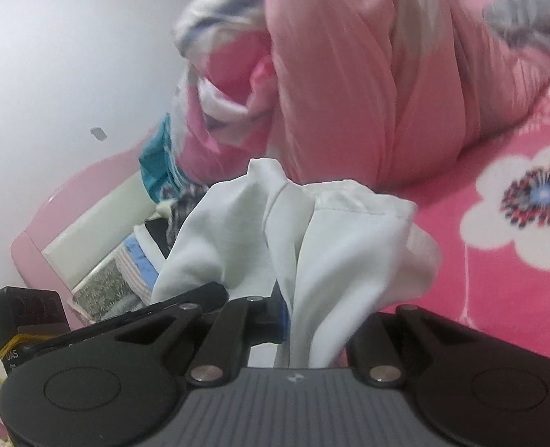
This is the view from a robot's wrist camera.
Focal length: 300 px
### What distance is the surface at (x=238, y=147) from the camera at in m? No need to be exact. Format: JSON
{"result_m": 0.59}

### Guess how far the surface at (x=70, y=211) is from the lens. Report lengths in m. No need to be exact. Format: JSON
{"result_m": 1.08}

### Find the depth of the surface at (x=61, y=154). Report lengths in m. No need to be exact. Format: JSON
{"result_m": 1.14}

### Please compare the surface at (x=289, y=109) and the surface at (x=475, y=373) and say which is nearer to the camera. Format: JSON
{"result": "surface at (x=475, y=373)"}

### distance from the surface at (x=475, y=373) to the surface at (x=61, y=154) in m? No need to be exact. Format: JSON
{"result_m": 1.55}

